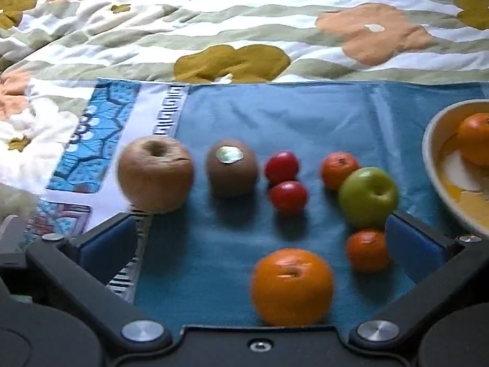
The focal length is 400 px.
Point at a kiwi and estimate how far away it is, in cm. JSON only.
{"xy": [231, 167], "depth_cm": 35.3}
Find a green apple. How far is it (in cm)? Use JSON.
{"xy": [368, 195], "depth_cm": 31.0}
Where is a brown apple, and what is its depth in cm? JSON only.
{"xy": [157, 174], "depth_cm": 32.3}
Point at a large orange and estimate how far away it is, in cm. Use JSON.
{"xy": [292, 286], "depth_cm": 25.3}
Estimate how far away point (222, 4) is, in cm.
109.0
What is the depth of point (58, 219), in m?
0.351
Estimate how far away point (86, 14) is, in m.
1.061
